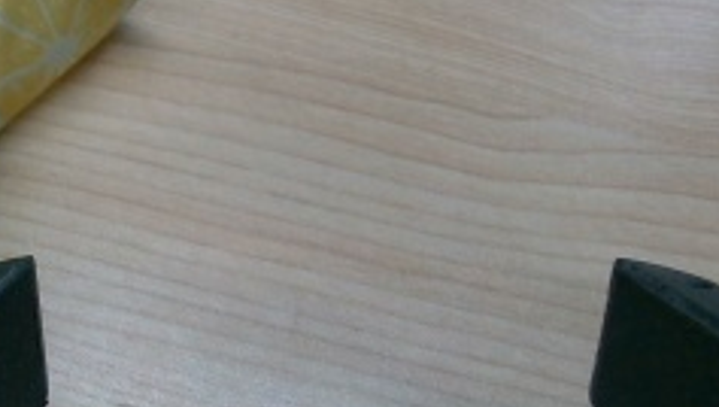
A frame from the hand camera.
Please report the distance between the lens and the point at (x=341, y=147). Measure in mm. Around 161 mm
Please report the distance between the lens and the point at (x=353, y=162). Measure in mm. Around 159 mm
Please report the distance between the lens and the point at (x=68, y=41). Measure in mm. Around 152 mm
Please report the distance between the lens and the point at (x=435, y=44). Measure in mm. Around 183 mm
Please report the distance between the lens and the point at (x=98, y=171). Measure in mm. Around 148 mm
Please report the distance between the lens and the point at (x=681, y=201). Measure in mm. Around 166 mm
